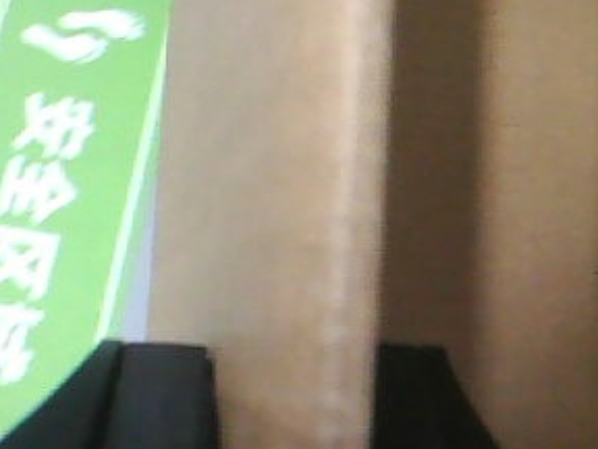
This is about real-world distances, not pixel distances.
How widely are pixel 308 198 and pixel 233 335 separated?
22mm

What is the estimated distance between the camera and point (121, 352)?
115mm

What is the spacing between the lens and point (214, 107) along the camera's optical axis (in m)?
0.143

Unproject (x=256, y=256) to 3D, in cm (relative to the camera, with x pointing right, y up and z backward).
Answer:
(-0.5, -0.3, -11.0)

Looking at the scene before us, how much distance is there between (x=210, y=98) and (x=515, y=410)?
0.212 m

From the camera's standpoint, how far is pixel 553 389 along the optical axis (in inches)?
13.18

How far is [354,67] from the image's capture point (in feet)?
0.317

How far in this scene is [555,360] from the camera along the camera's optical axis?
335 mm

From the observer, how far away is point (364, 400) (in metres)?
0.089

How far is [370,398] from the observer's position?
0.095 meters

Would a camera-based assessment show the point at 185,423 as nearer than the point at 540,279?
Yes

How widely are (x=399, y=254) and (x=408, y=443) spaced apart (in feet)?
0.751

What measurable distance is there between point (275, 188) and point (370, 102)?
0.061 feet

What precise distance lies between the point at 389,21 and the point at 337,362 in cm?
3.3

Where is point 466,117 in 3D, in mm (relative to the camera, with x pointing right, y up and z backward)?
(55, 35, -340)

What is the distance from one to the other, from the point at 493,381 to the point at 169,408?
23.9 cm

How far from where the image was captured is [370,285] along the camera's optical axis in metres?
0.092

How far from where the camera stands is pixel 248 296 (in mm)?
111

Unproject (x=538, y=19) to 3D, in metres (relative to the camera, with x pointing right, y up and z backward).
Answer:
(0.082, 0.070, -0.355)

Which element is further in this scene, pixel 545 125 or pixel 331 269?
pixel 545 125
